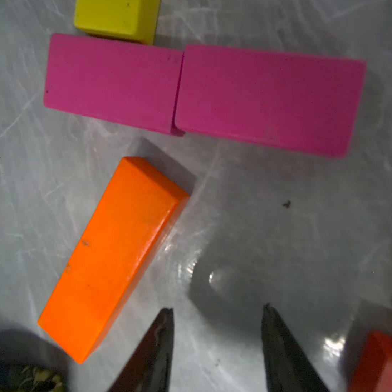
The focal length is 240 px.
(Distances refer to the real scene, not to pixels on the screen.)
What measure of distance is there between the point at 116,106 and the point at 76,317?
0.088 metres

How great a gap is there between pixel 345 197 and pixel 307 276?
3.2 centimetres

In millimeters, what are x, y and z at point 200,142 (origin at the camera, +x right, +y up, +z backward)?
(2, 21, -101)

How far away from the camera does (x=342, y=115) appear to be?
0.073m

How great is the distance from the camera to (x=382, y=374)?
0.258 ft

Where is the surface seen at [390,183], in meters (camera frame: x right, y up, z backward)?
(0.070, 0.004, -0.083)

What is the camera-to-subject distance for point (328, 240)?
0.301 ft

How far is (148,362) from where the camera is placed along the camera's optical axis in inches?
3.06

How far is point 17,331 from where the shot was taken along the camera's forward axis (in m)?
0.144

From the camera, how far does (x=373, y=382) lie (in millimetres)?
82

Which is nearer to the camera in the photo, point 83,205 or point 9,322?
point 83,205

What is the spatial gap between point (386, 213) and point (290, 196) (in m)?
0.034

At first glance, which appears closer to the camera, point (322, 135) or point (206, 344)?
point (322, 135)

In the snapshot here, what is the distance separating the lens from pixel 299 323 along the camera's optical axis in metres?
0.099

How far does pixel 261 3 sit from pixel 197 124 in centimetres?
5.1

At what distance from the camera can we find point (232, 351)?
0.109 meters

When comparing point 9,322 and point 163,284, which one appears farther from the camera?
point 9,322
